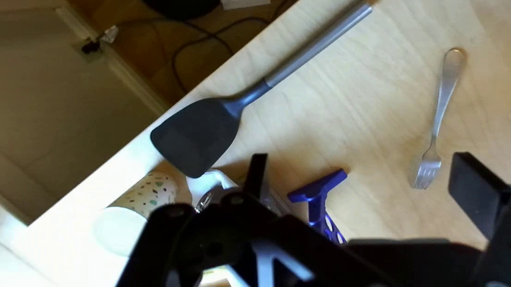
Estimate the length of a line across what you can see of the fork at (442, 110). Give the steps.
Physical size ≈ 20.8 cm
Endpoints: (423, 189), (458, 48)
Apparent size = √((458 - 423)² + (189 - 48)²) = 145 px
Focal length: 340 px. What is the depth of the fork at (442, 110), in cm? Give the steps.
Distance = focal length × physical size / apparent size = 340 × 20.8 / 145 = 48.8 cm
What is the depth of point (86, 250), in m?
0.617
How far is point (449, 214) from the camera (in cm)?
52.6
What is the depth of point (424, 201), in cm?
52.1
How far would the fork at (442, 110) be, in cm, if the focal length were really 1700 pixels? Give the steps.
Distance = focal length × physical size / apparent size = 1700 × 20.8 / 145 = 243.9 cm
